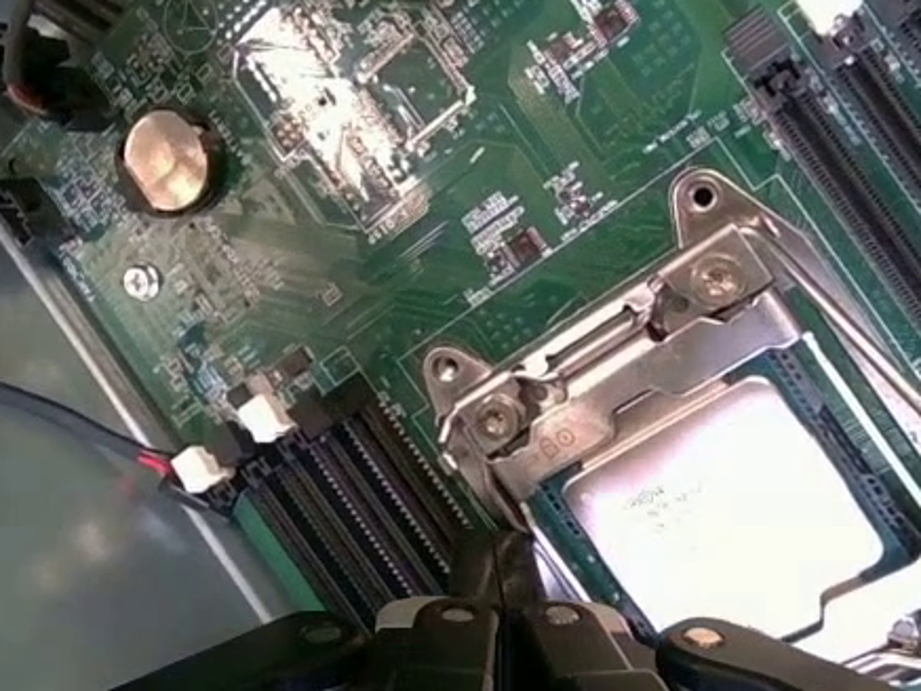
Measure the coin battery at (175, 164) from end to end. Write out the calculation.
Actual span ≈ 2.1 cm
Opposite edges: (143, 114), (200, 203)
Span in pixels = √((200 − 143)² + (203 − 114)²) = 106 px
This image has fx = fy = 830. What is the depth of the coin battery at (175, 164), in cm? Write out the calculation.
Depth = focal length × actual span / span in pixels = 830 × 2.1 / 106 = 16.4 cm
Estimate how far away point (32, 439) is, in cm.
15.8
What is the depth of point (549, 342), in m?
0.149
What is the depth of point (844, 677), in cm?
9.4
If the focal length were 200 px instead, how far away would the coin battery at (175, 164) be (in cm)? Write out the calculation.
Depth = focal length × actual span / span in pixels = 200 × 2.1 / 106 = 4.0 cm
